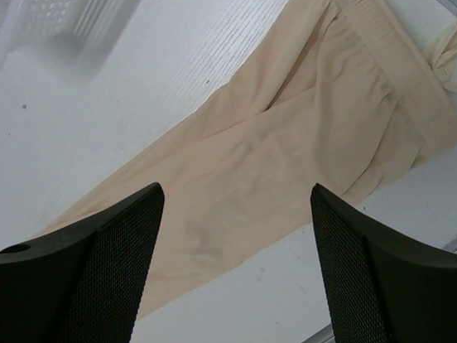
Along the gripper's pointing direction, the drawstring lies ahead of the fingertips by 16.5 cm.
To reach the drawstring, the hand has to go right.
